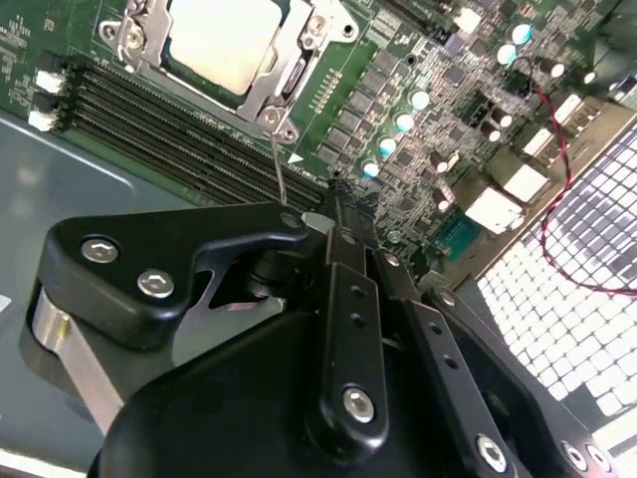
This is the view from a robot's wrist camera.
Tell me the distance between the camera and pixel [362, 217].
5.7 in
whats closer to the camera the cpu near [221, 40] or pixel [89, 378]
pixel [89, 378]
what depth is pixel [580, 294] at
5.7 in
